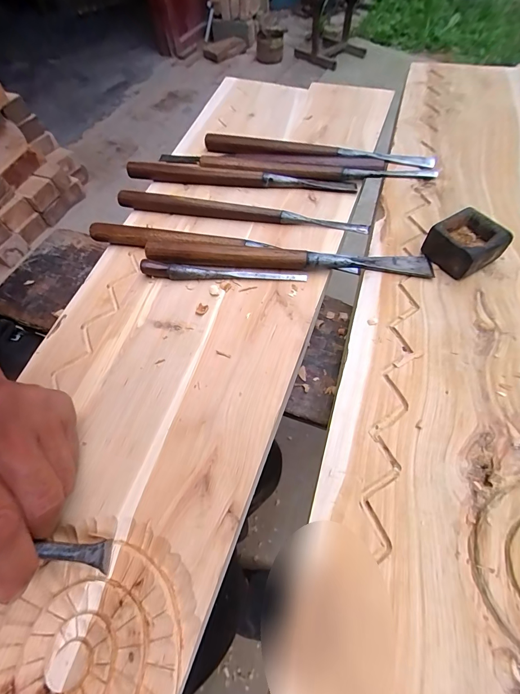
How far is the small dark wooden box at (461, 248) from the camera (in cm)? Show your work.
Edges: (437, 222), (492, 262)
True size ≈ 5.7 cm
Size in the image = √((492 − 437)² + (262 − 222)²) = 68 px
Focal length ≈ 330 px
Distance from the camera = focal length × true size / size in the image = 330 × 5.7 / 68 = 27.7 cm
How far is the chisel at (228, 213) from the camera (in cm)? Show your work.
Edges: (117, 197), (368, 228)
True size ≈ 25.2 cm
Size in the image = √((368 − 117)² + (228 − 197)²) = 253 px
Distance from the camera = focal length × true size / size in the image = 330 × 25.2 / 253 = 32.9 cm
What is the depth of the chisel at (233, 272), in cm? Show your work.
Edges: (140, 265), (305, 281)
True size ≈ 14.7 cm
Size in the image = √((305 − 140)² + (281 − 265)²) = 166 px
Distance from the camera = focal length × true size / size in the image = 330 × 14.7 / 166 = 29.2 cm
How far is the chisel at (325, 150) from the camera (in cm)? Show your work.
Edges: (204, 142), (435, 162)
True size ≈ 26.5 cm
Size in the image = √((435 − 204)² + (162 − 142)²) = 232 px
Distance from the camera = focal length × true size / size in the image = 330 × 26.5 / 232 = 37.7 cm
